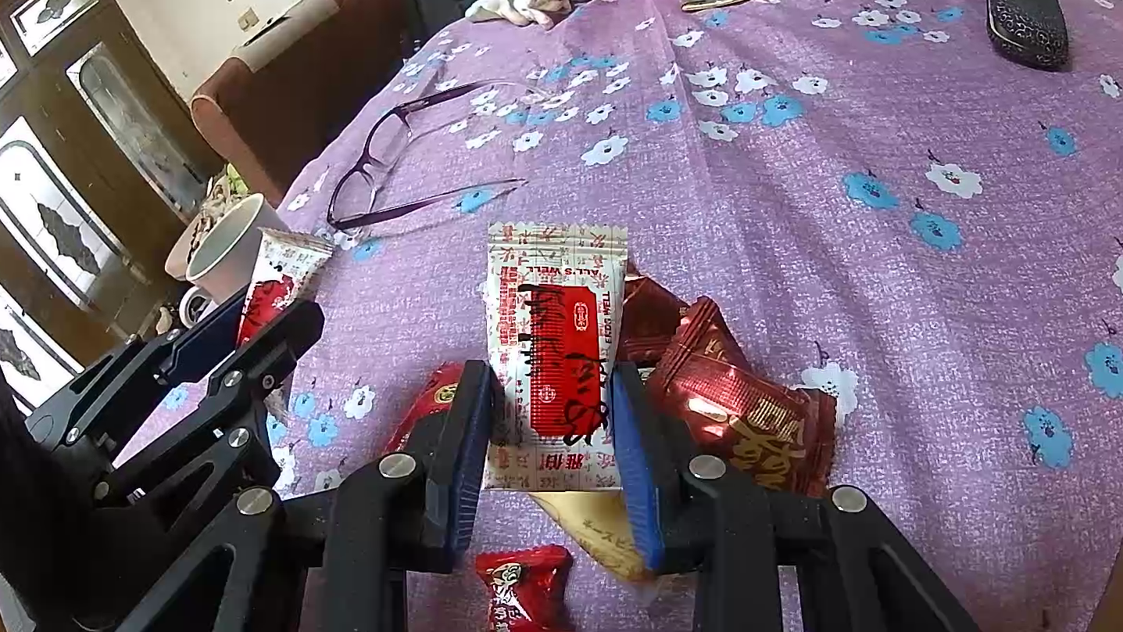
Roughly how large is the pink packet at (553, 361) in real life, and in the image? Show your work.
True span ≈ 7.1 cm
Edges: (550, 490), (557, 225)
Apparent span = √((557 − 550)² + (490 − 225)²) = 265 px
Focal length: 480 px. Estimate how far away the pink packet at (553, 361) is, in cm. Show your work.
Depth = focal length × true span / apparent span = 480 × 7.1 / 265 = 12.9 cm
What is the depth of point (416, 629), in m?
0.127
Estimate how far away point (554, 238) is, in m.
0.131
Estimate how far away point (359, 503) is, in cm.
6.6
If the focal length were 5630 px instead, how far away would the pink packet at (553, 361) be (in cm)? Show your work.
Depth = focal length × true span / apparent span = 5630 × 7.1 / 265 = 150.8 cm
